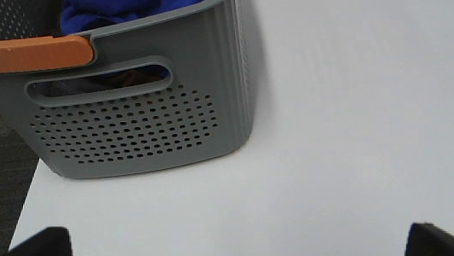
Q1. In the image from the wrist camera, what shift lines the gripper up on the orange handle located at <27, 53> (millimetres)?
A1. left by 152 millimeters, up by 24 millimeters

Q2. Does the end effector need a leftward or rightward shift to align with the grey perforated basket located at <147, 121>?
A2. left

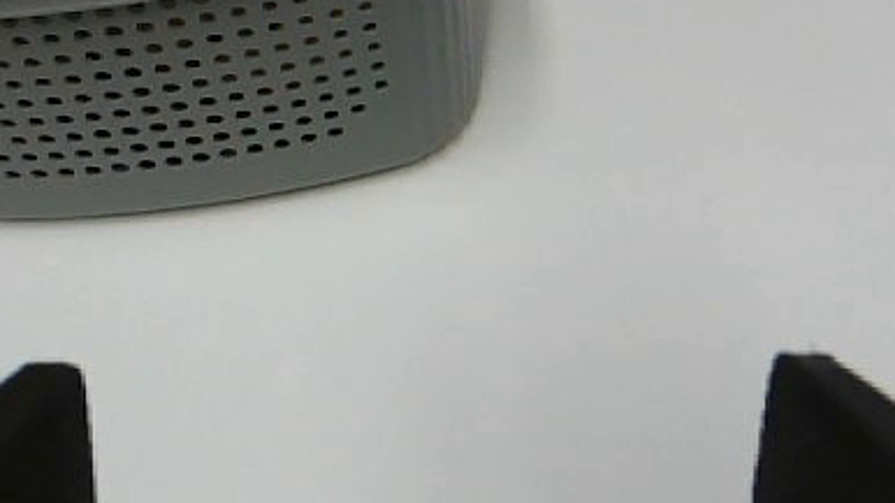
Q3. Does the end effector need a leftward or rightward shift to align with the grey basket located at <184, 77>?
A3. left

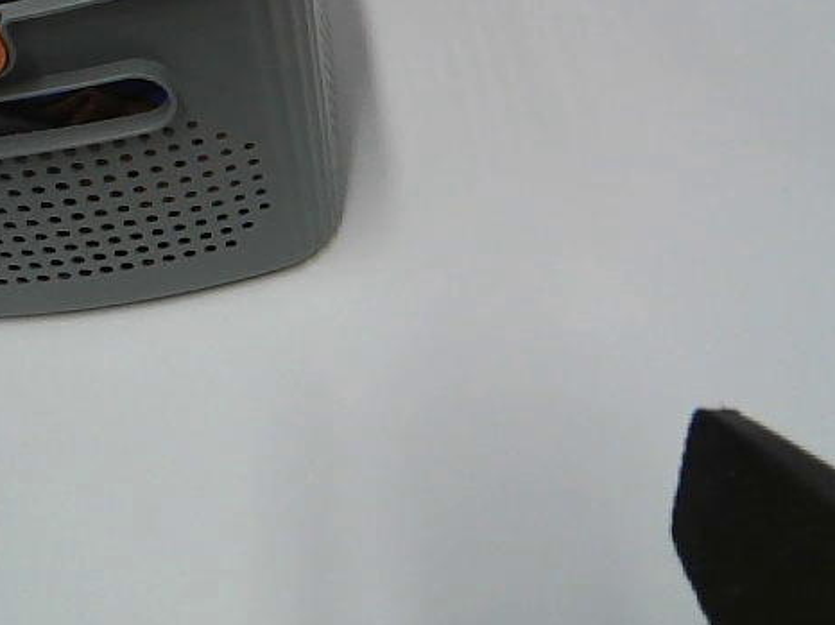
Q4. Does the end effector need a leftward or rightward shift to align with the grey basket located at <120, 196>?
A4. left

